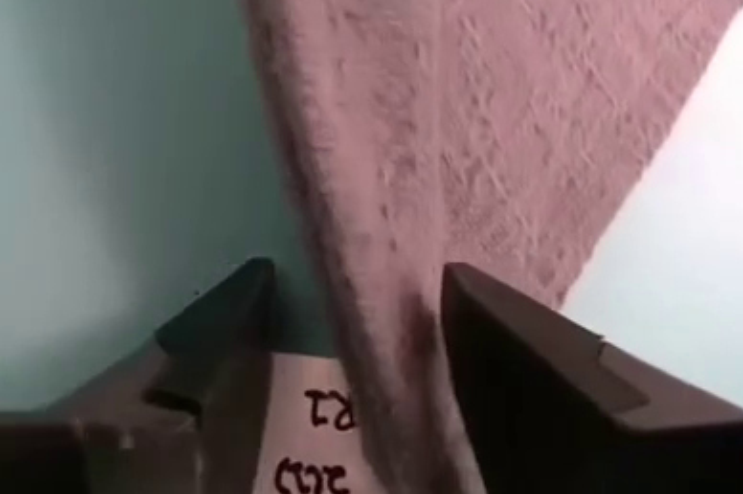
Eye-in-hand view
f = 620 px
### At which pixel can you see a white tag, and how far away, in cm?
(x=320, y=429), 10 cm

